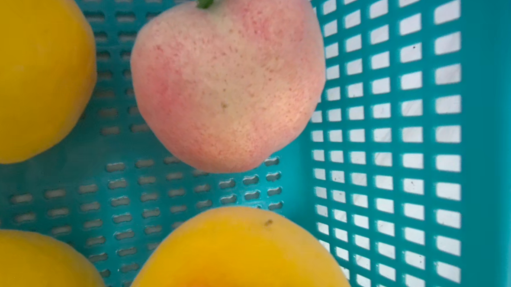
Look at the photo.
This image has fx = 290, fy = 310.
### Is the teal basket at <406, 175> closer to the image's right edge than to its left edge?
Yes

### In a 1x2 grid whose cells are indexed by increasing x, which cell contains the teal basket at <406, 175>, column 1 or column 0?
Column 1

